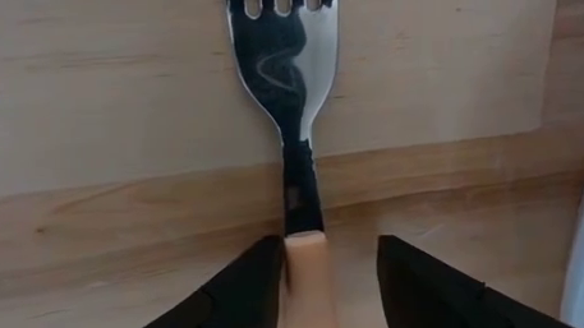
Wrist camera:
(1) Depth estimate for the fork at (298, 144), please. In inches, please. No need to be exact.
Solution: 4 inches, roughly.
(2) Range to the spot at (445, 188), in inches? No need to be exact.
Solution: Looks like 4 inches.
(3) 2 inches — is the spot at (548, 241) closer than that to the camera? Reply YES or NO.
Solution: NO
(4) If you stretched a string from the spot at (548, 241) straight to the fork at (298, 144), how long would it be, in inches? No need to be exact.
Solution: 3 inches or so.
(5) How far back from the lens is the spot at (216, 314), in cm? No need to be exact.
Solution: Depth: 6 centimetres.
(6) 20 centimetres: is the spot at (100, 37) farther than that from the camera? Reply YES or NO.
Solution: NO
